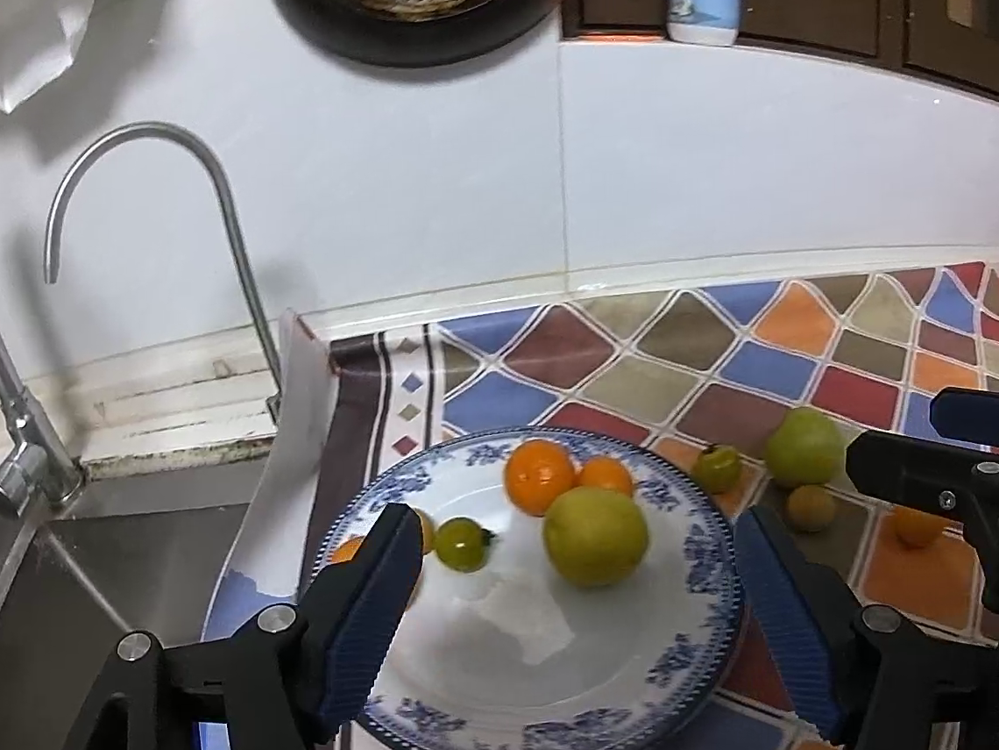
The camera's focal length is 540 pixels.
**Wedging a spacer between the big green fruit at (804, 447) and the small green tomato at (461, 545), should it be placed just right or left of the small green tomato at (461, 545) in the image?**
right

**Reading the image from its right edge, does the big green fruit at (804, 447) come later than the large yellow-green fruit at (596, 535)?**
no

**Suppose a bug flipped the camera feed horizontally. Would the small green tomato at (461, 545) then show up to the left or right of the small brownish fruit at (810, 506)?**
right

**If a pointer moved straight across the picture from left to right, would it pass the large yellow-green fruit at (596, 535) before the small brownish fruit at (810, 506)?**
yes

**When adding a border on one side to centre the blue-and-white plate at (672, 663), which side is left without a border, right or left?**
left

